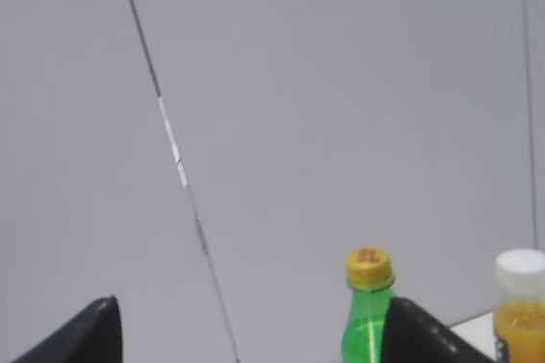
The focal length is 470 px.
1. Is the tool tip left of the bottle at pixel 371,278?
Yep
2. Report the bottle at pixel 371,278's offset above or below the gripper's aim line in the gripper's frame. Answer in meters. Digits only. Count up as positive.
-0.085
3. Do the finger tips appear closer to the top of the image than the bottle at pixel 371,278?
Nope
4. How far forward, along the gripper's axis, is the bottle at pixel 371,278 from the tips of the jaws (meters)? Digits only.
0.183
